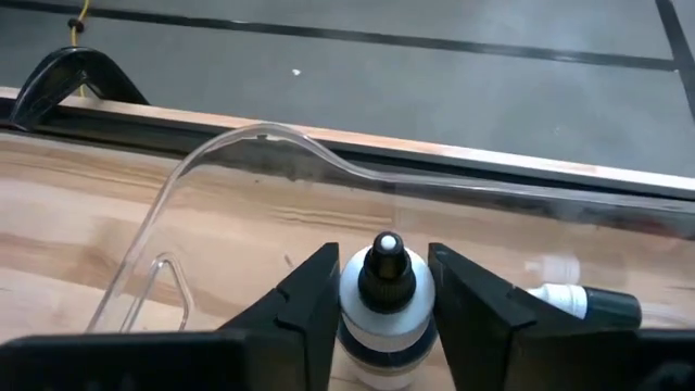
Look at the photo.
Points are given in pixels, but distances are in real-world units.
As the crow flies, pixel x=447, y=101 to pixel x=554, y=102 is 0.44 m.
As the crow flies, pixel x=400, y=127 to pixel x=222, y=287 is 1.30 m.
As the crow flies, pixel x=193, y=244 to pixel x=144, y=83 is 1.74 m.
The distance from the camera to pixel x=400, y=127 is 1.43 m.
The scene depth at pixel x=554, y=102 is 1.46 m.
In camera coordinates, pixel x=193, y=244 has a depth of 0.22 m.
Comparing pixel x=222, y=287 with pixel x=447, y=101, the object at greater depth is pixel x=447, y=101.
